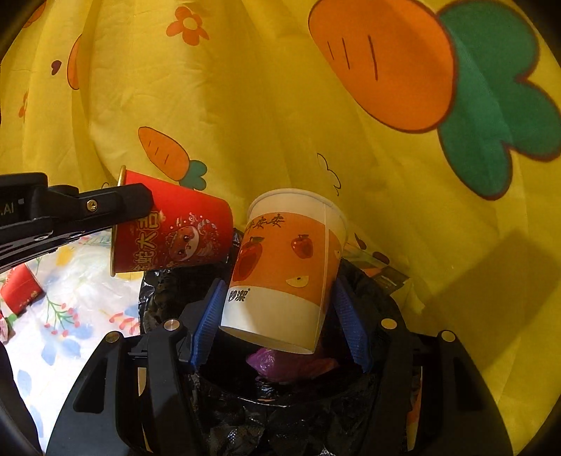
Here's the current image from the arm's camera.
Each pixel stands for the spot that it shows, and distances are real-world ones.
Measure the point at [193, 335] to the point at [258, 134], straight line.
about 328 millimeters

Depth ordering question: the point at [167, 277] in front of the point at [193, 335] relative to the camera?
no

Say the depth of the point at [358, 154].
about 211 millimeters

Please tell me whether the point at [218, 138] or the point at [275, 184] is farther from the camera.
the point at [275, 184]

